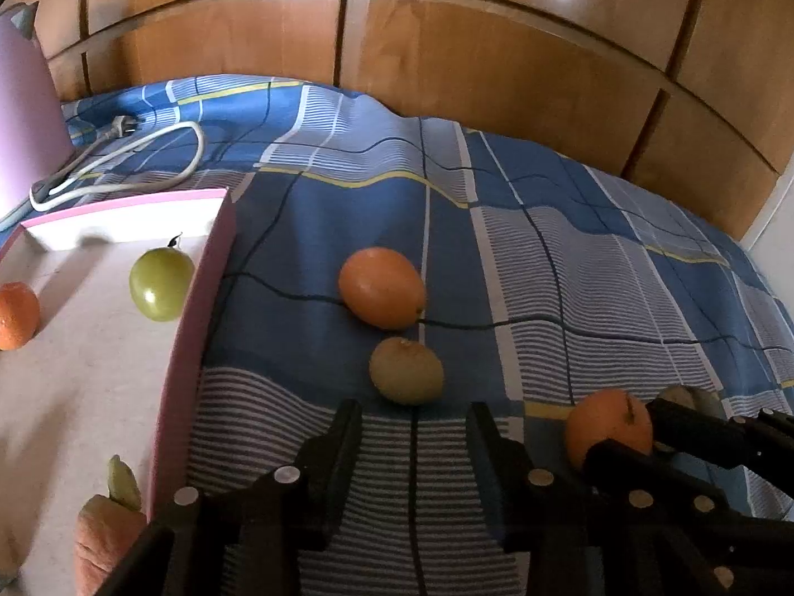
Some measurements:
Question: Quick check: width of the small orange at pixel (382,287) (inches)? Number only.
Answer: 1.6

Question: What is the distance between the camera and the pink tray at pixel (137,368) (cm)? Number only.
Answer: 11.1

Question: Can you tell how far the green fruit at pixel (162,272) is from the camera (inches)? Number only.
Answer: 4.5

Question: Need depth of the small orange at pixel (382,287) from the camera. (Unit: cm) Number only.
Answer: 14.1

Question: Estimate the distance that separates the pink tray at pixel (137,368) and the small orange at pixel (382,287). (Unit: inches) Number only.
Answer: 4.5

